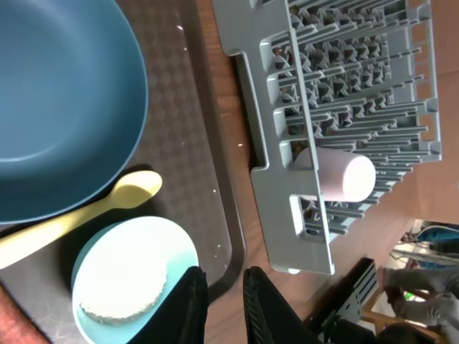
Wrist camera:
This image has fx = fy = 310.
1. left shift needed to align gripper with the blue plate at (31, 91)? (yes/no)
yes
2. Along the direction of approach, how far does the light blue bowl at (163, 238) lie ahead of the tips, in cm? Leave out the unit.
17.9
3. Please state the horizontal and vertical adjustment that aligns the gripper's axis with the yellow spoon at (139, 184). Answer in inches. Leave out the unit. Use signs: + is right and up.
-3.2, -2.9
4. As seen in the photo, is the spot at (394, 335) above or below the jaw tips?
below
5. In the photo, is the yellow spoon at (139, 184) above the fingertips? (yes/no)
yes
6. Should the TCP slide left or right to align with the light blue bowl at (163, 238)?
left
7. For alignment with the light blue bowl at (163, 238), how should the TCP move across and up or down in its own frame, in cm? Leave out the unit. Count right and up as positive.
-5.8, -12.3
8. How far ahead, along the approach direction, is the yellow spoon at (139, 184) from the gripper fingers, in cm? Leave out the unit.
20.0
